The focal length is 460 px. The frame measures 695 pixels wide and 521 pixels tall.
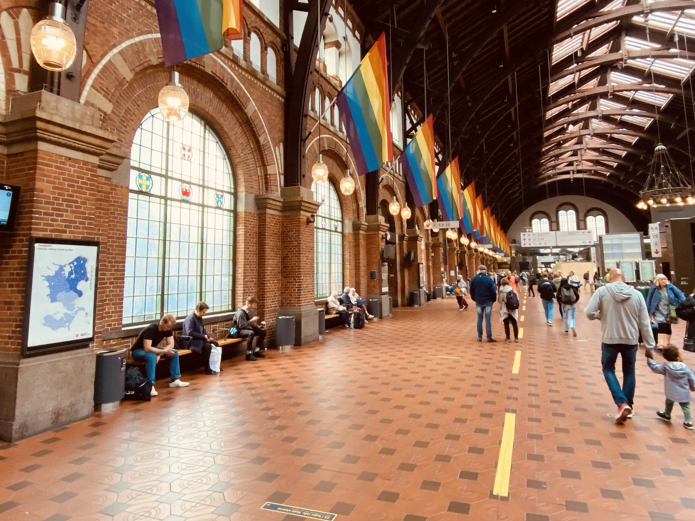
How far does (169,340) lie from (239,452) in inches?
125

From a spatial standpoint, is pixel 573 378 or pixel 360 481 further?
pixel 573 378

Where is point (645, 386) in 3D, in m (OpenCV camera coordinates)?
(4.36, 1.80, 6.68)

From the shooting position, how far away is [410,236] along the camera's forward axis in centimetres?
2172

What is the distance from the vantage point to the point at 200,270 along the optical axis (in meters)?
9.32

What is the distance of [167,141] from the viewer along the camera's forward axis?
8.39 m

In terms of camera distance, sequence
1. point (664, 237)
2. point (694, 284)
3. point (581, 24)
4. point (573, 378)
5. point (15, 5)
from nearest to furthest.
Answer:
point (15, 5) → point (573, 378) → point (694, 284) → point (664, 237) → point (581, 24)

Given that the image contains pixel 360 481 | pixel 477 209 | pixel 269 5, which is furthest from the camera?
pixel 477 209

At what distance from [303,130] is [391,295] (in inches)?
406

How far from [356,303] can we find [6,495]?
1088 cm

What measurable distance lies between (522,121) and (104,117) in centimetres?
3236

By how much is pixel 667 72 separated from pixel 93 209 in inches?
1324

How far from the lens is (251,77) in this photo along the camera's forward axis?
9.71 metres

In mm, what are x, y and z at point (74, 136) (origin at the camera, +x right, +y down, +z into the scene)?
(-3228, -1500, 5475)

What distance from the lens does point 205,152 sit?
30.6 feet

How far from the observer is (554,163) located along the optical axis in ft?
163

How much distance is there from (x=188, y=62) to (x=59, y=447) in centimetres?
633

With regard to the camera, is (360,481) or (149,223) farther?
(149,223)

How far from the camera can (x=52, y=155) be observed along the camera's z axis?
17.5 ft

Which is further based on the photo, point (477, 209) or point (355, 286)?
point (477, 209)

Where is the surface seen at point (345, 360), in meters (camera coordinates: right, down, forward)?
(-0.01, 1.86, 9.02)

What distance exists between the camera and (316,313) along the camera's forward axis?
38.1 ft

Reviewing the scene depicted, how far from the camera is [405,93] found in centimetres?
2061
